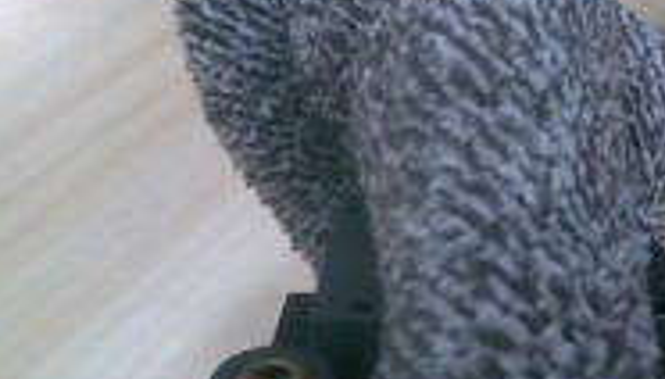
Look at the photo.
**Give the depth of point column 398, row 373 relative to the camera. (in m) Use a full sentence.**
The range from the camera to point column 398, row 373 is 0.067 m.

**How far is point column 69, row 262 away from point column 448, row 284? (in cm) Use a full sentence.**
Between point column 69, row 262 and point column 448, row 284, the distance is 16.1 cm.

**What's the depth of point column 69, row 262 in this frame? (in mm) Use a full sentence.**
The distance from the camera to point column 69, row 262 is 206 mm.

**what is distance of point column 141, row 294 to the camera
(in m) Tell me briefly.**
The depth of point column 141, row 294 is 0.203 m.

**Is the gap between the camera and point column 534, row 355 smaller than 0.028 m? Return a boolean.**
False

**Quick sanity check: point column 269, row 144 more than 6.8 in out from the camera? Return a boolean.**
False

